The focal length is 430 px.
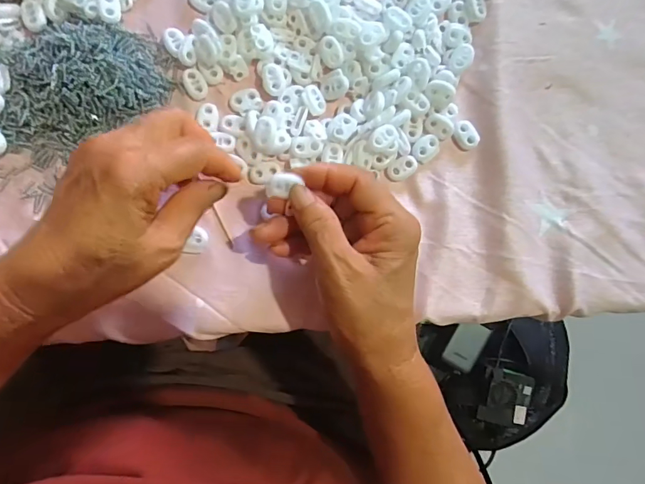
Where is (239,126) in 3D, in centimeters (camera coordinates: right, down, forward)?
(-6.1, -8.3, 31.2)

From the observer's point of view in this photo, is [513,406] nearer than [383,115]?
No

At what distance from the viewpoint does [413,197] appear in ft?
1.063

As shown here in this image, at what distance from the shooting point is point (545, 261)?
0.327 m

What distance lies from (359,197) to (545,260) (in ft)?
0.539

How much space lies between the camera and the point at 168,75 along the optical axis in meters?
0.312

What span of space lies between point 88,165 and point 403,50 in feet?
0.755

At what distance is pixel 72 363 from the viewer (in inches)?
15.02

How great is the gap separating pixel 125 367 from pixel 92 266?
0.734 feet

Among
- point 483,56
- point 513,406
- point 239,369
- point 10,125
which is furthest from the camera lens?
point 513,406

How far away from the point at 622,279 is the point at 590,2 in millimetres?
217

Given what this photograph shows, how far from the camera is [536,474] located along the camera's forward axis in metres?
1.234

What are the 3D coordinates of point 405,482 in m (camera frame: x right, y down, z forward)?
(0.054, 0.156, 0.282)

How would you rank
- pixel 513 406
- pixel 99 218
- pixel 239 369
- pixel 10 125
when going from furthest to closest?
pixel 513 406 → pixel 239 369 → pixel 10 125 → pixel 99 218

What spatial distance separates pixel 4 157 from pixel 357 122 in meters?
0.250

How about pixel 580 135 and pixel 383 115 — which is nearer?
pixel 383 115

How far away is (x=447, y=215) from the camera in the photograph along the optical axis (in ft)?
1.063

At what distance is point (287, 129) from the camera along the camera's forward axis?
0.312 metres

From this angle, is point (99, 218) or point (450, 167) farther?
point (450, 167)

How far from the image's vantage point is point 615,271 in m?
0.330

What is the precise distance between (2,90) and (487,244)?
36.2 cm

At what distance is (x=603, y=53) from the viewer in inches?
13.64

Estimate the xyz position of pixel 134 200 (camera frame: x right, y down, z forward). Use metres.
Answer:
(-0.095, -0.021, 0.216)
